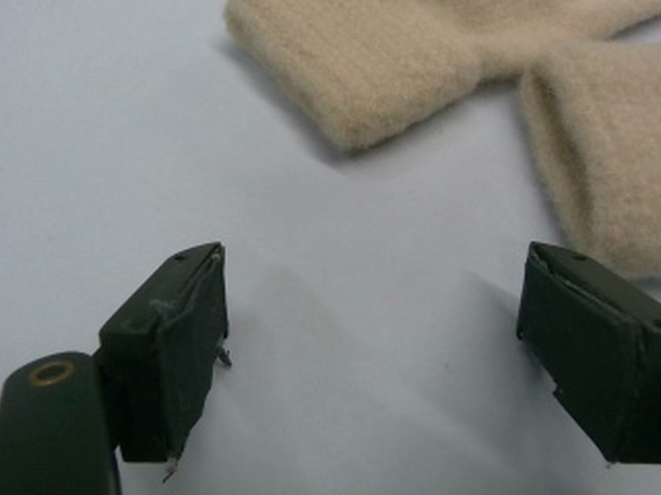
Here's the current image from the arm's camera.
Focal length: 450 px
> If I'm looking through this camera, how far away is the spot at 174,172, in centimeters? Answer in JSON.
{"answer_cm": 13.1}
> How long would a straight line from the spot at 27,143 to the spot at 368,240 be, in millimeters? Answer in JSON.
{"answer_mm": 109}
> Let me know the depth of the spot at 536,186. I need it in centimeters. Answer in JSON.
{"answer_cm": 12.8}
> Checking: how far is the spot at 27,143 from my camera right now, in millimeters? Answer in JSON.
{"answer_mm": 138}
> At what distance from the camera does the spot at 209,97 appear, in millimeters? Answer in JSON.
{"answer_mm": 147}
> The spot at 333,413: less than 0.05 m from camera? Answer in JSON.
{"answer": false}
